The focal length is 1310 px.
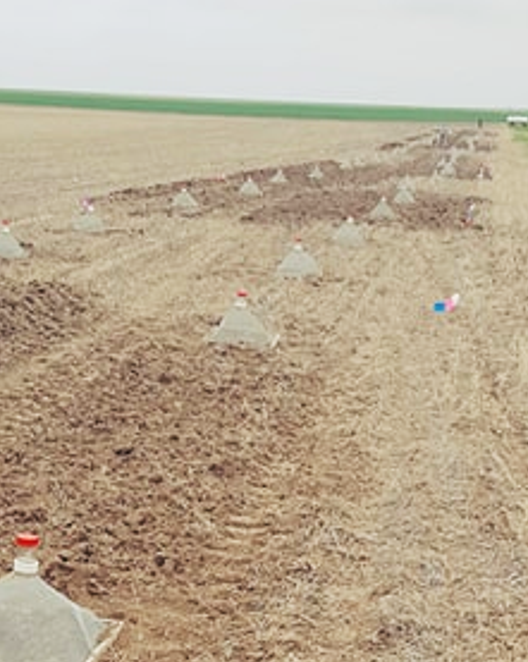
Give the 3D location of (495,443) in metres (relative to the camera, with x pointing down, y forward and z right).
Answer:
(0.69, 7.94, 1.42)

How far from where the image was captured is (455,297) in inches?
533

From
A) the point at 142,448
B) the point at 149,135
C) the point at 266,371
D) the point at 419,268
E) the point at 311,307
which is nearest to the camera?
the point at 142,448

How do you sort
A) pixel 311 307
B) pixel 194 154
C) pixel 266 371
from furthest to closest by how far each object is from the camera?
pixel 194 154 → pixel 311 307 → pixel 266 371

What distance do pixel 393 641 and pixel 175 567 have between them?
128 centimetres

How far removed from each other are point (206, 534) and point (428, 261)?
10.8 meters

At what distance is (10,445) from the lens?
305 inches

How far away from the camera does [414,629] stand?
16.9ft

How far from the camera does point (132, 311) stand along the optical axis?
12.4 metres

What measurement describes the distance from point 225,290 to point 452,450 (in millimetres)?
6293

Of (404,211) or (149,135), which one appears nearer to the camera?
(404,211)

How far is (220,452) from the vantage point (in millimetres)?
7753

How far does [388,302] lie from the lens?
1345cm

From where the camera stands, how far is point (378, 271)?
1569 cm

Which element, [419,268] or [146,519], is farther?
[419,268]

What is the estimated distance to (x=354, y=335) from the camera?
11.6 metres

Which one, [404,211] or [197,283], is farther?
[404,211]

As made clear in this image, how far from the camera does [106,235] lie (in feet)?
60.5

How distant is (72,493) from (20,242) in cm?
1091

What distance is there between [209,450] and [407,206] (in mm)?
16470

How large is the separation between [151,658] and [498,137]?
7405 centimetres

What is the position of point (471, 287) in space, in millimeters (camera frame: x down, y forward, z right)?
(-477, 14494, 2310)

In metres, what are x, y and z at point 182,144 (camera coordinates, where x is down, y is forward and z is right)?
(-7.25, 51.34, -3.15)
